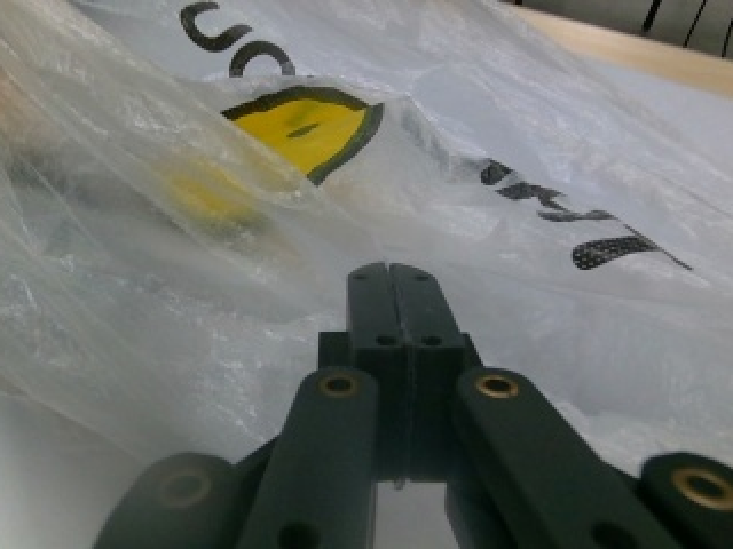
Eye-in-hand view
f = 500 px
distance from camera to pixel x=468, y=508 = 6.8 cm
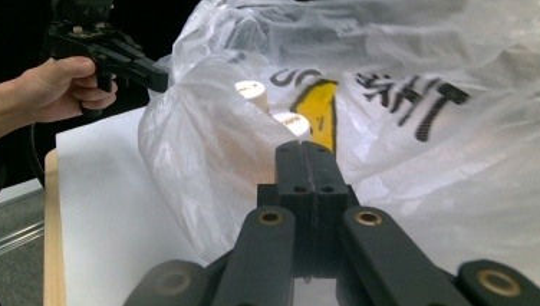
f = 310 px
distance from camera to pixel x=118, y=119 = 55.3 cm
